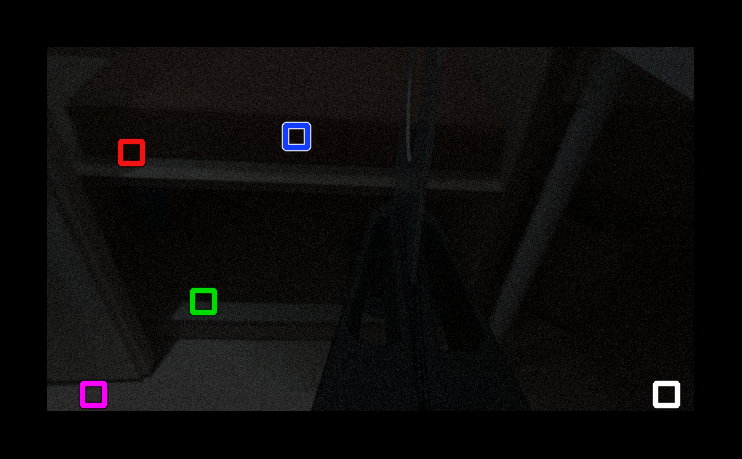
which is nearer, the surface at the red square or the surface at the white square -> Between the surface at the red square and the surface at the white square, the one more in the foreground is the surface at the red square.
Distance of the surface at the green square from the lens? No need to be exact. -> Seen from the camera, the surface at the green square lies at a depth of 0.92 metres.
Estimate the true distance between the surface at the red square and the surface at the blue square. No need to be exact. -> The estimated distance from the surface at the blue square to the surface at the red square is 0.27 metres.
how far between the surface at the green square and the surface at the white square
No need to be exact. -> Between the surface at the green square and the surface at the white square, the distance is 1.02 metres.
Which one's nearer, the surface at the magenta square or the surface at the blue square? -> In this photo, of the surface at the magenta square and the surface at the blue square, the one closer to the camera is the surface at the blue square.
